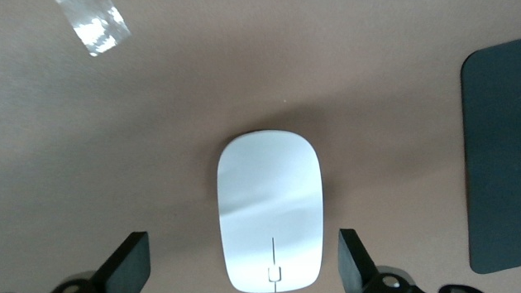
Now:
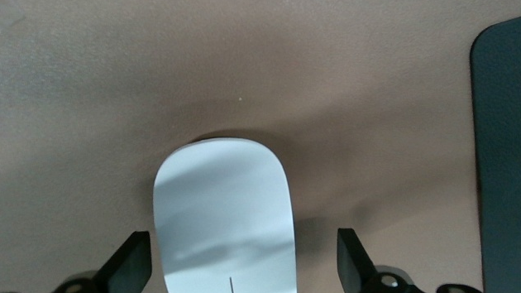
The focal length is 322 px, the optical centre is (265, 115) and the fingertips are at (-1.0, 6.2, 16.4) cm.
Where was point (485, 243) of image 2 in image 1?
[472, 224]
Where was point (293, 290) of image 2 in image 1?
[320, 234]
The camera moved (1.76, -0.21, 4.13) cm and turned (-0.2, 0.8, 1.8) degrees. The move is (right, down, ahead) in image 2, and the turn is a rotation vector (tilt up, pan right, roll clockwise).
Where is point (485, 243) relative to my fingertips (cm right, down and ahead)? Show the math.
Match in image 1: (472, 224)
Lens distortion: small
Corrected for the turn = (472, 224) rotated by (0.2, -0.8, -1.8) degrees = (469, 215)
Disparity in y = 215 − 243 = -28 px
Pixels from centre = 215 − 115 = 100 px
Depth = (focal length × move down − pixels from centre × move ahead) / disparity = (322 × (-0.21) − 100 × 4.13) / (-28) = (-67.62 − 413) / (-28) = -480.62 / (-28) = 17.2 cm
Right of the camera ≈ 11.9 cm
Down from the camera ≈ 7.0 cm
Offset = (right, down, depth) − fingertips = (11.9, 7.0, 17.2) − (-1.0, 6.2, 16.4) = (12.9, 0.8, 0.8) cm
Would closing now pinch that exact spot? no
